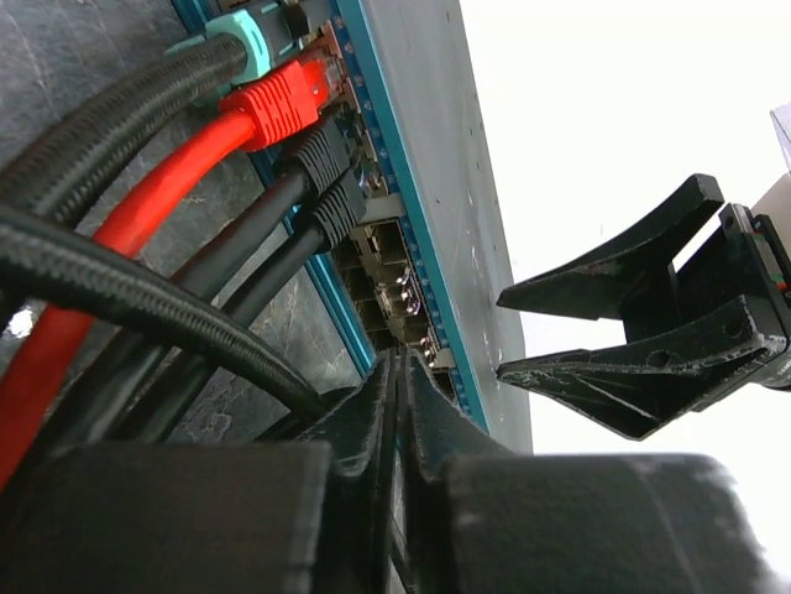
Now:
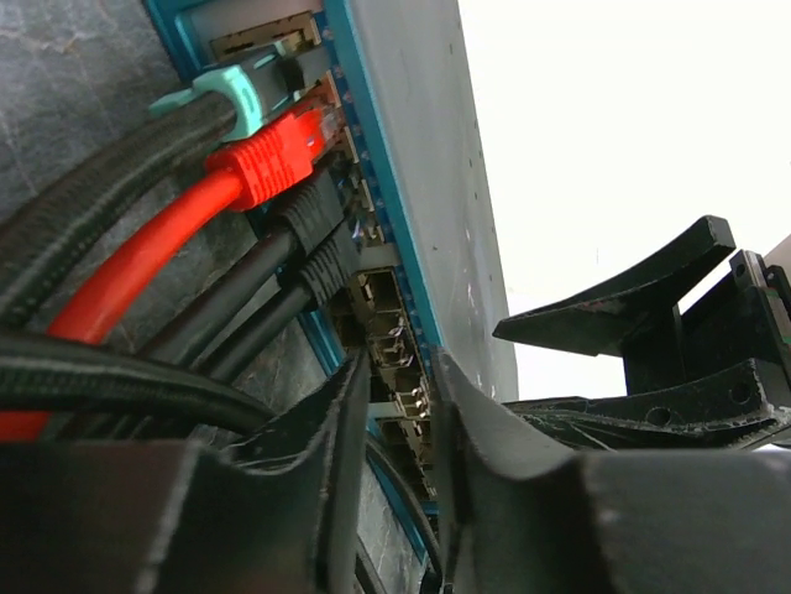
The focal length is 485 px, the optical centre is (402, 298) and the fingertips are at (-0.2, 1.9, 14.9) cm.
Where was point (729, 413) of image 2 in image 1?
[724, 347]
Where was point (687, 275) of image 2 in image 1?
[680, 232]
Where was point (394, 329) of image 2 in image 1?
[400, 277]
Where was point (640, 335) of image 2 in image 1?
[638, 296]
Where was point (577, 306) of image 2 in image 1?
[577, 270]
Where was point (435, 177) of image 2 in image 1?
[436, 136]
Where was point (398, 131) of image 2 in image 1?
[399, 83]
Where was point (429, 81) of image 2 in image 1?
[427, 43]
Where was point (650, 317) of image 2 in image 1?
[647, 277]
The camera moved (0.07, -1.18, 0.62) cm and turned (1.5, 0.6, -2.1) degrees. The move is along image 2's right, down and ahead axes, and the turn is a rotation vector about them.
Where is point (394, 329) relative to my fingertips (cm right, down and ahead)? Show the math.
Match in image 1: (400, 277)
Lens distortion: small
Corrected for the turn = (400, 277) rotated by (-1.5, -0.6, 2.1) degrees = (395, 290)
Parallax in y = 290 - 329 = -39 px
Pixels from centre = 290 - 298 = -8 px
Depth = (focal length · move down - pixels from centre · move ahead) / parallax = (485 · (-1.18) - (-8) · 0.62) / (-39) = (-572.3 - (-4.96)) / (-39) = -567.34 / (-39) = 14.5 cm
Right of the camera = (x - centre x) · depth / focal length = (394 - 402) · 14.5 / 485 = -0.2 cm
Down from the camera = (y - centre y) · depth / focal length = (329 - 298) · 14.5 / 485 = 0.9 cm
From the fingertips = (right, down, depth) - fingertips = (-0.2, 0.9, 14.5) - (-0.2, 1.9, 14.9) = (0.0, -1.0, -0.4) cm
Between the fingers? yes
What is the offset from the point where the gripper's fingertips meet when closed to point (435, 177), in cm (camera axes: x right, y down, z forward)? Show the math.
Match in image 1: (436, 136)
Lens distortion: small
Corrected for the turn = (436, 136) rotated by (-1.5, -0.6, 2.1) degrees = (436, 151)
Parallax in y = 151 - 177 = -26 px
Pixels from centre = 151 - 298 = -147 px
Depth = (focal length · move down - pixels from centre · move ahead) / parallax = (485 · (-1.18) - (-147) · 0.62) / (-26) = (-572.3 - (-91.14)) / (-26) = -481.16 / (-26) = 18.5 cm
Right of the camera = (x - centre x) · depth / focal length = (435 - 402) · 18.5 / 485 = 1.3 cm
Down from the camera = (y - centre y) · depth / focal length = (177 - 298) · 18.5 / 485 = -4.6 cm
From the fingertips = (right, down, depth) - fingertips = (1.3, -4.6, 18.5) - (-0.2, 1.9, 14.9) = (1.5, -6.5, 3.6) cm
Between the fingers? no
